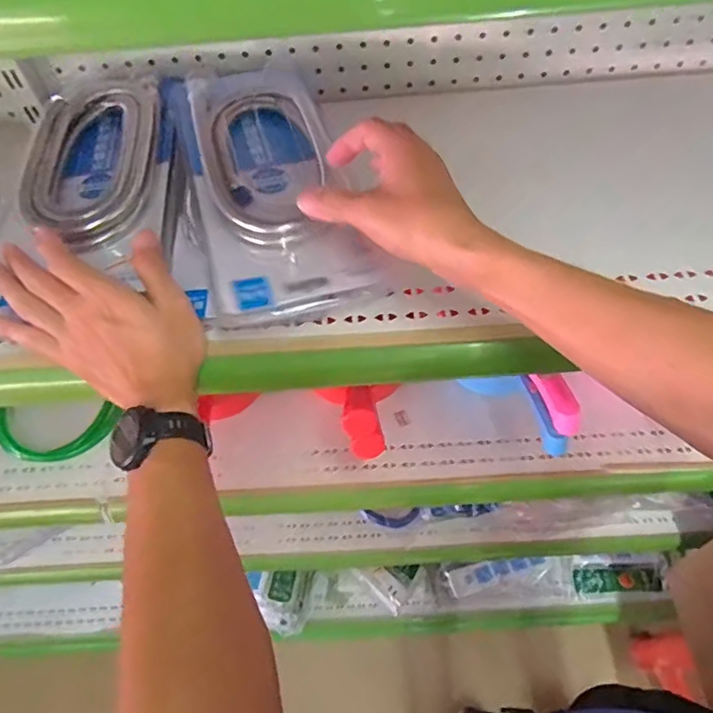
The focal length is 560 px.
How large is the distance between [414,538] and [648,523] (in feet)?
1.334

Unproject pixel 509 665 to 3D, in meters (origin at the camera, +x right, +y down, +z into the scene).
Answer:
(0.356, 0.720, 1.315)

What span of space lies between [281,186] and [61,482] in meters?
0.507

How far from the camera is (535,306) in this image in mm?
348

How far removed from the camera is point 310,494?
2.322 feet

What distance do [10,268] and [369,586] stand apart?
102.4cm

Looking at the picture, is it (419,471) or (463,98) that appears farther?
(419,471)

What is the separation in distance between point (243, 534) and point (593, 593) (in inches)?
32.08

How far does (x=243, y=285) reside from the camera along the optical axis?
1.396 feet

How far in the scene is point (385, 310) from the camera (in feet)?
1.518

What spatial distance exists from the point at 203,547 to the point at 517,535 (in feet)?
2.552

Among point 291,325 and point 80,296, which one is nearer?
point 80,296

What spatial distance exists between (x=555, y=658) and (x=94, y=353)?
132.4cm

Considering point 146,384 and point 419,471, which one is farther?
point 419,471

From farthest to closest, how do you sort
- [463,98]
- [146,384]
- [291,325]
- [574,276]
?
1. [463,98]
2. [291,325]
3. [146,384]
4. [574,276]

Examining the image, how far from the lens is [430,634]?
129.5cm

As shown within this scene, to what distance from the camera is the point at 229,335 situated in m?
0.449

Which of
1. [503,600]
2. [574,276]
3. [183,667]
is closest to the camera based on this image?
[183,667]

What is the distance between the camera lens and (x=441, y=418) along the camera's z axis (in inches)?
29.55

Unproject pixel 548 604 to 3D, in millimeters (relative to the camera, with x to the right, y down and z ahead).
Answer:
(431, 557, 1267)

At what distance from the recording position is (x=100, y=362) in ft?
1.335

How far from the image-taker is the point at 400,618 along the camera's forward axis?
1.255m

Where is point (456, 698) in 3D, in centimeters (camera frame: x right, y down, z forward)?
(22.7, 78.0, 128.7)
